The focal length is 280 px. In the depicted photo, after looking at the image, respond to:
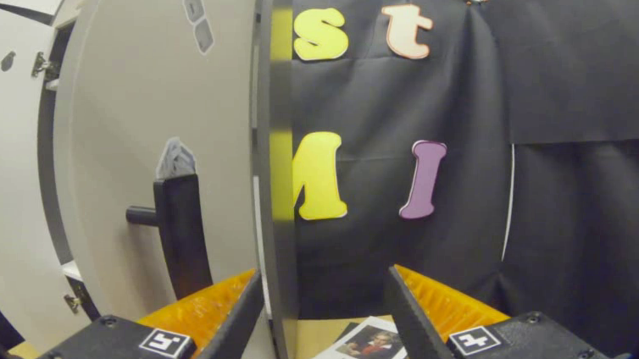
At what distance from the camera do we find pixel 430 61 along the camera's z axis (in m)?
0.811

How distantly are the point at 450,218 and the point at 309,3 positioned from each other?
101.6 centimetres

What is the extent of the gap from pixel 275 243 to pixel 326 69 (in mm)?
717

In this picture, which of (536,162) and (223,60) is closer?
(223,60)

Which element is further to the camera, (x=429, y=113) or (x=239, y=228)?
(x=429, y=113)

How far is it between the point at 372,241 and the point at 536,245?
60.4cm

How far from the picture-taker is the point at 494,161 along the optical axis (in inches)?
32.21

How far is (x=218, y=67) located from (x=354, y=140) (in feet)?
2.196

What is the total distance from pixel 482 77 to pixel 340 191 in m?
0.698

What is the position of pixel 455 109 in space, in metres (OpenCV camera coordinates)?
(0.474, -0.269, 0.830)

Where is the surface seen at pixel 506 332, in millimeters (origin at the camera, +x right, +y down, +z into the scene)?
(65, 62, 62)

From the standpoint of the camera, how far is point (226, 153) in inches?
10.15

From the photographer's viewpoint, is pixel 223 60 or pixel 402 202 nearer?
pixel 223 60

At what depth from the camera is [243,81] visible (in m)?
0.282

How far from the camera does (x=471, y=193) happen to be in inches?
33.48

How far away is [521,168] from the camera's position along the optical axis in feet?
2.468

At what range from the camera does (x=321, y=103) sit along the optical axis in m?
0.851

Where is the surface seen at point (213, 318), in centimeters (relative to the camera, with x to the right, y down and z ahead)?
(-4.4, 6.7, 9.4)

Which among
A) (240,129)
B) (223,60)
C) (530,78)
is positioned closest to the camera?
(223,60)

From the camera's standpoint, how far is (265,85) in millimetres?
302

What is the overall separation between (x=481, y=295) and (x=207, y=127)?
119.4cm

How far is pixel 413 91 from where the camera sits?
2.727ft

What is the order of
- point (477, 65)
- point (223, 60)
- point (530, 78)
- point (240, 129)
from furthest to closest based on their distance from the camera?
point (477, 65) → point (530, 78) → point (240, 129) → point (223, 60)
